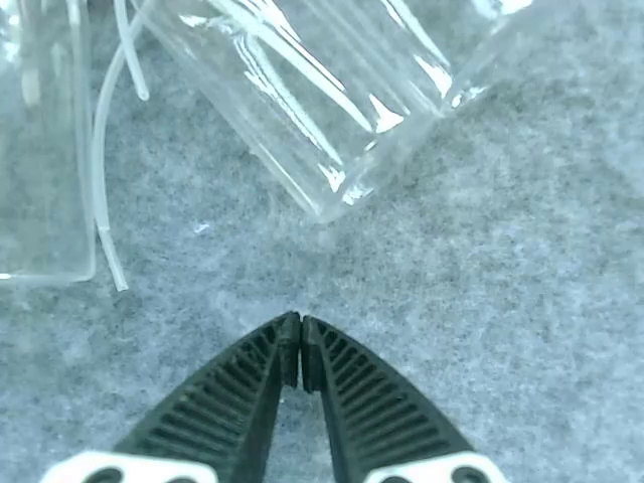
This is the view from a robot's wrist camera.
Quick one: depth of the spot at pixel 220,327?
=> 0.137 meters
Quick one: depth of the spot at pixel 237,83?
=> 0.148 meters
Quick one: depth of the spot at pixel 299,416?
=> 0.132 meters
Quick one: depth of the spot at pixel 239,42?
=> 0.150 meters
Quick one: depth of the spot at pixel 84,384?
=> 0.138 meters
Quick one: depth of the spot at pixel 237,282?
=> 0.139 meters
